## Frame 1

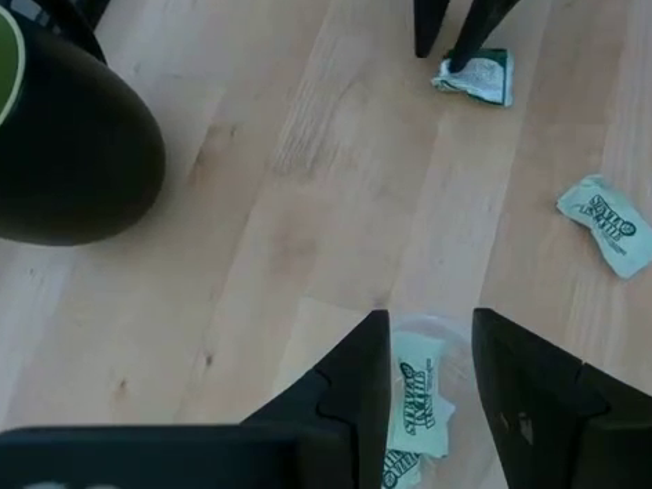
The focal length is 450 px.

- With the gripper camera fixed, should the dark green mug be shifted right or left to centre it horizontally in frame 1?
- Right
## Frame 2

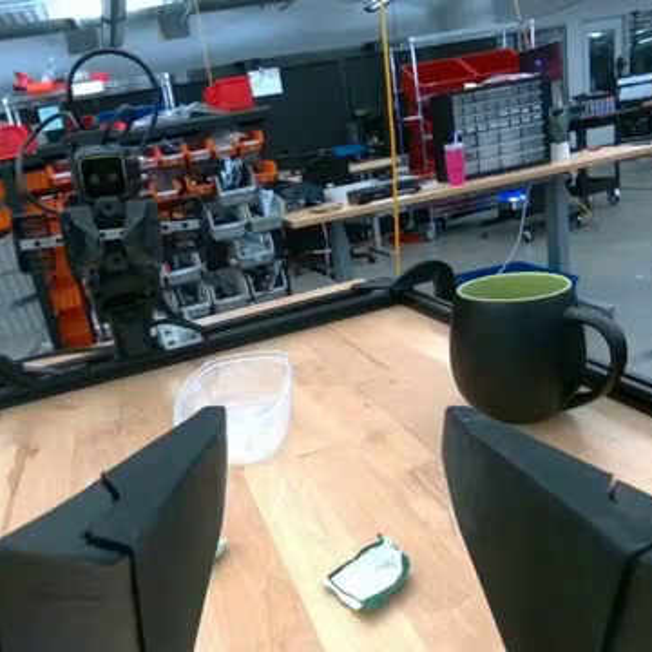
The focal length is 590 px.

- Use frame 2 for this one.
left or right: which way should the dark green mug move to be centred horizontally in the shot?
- Left
